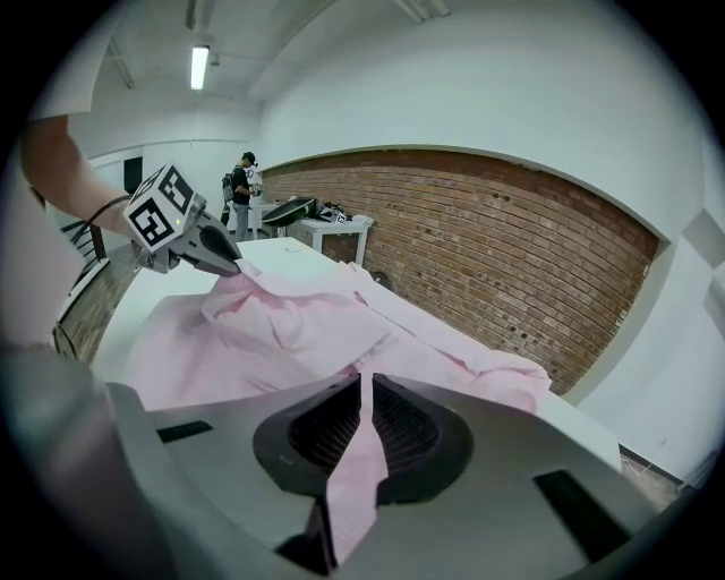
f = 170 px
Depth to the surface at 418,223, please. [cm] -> approx. 123 cm
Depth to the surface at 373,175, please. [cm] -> approx. 135 cm
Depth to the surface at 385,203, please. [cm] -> approx. 136 cm
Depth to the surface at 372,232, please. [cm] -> approx. 154 cm
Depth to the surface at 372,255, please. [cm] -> approx. 161 cm
